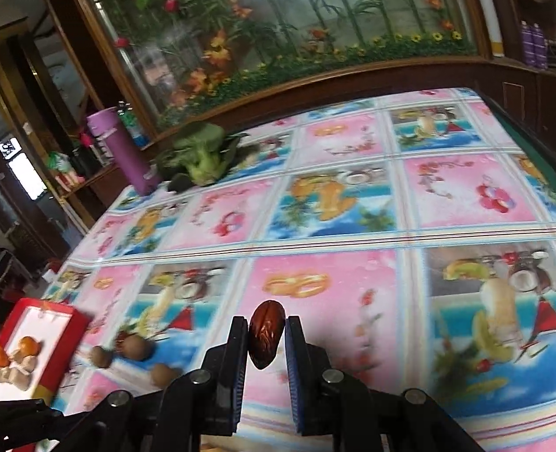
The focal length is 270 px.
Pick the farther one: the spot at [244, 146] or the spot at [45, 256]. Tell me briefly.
The spot at [45, 256] is farther.
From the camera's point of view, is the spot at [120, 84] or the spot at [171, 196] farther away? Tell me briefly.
The spot at [120, 84].
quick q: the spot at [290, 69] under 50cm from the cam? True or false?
false
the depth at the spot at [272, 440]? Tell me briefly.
Roughly 11.7cm.
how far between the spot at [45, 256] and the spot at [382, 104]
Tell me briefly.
I'd say 415.8cm.
